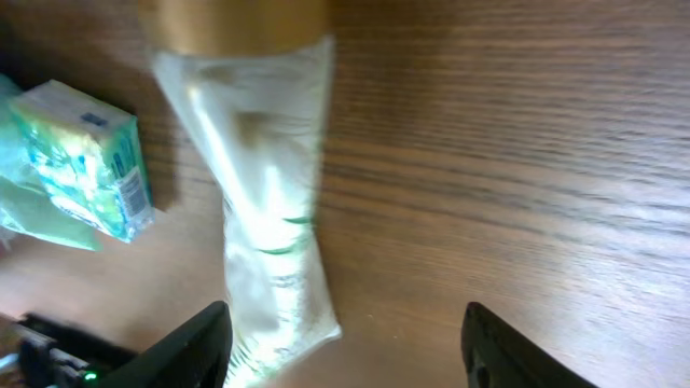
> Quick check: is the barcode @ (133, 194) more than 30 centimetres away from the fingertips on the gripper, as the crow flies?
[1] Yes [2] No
[2] No
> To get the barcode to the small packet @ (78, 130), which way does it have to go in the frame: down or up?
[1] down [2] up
[2] up
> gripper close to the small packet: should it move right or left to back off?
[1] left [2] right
[2] right
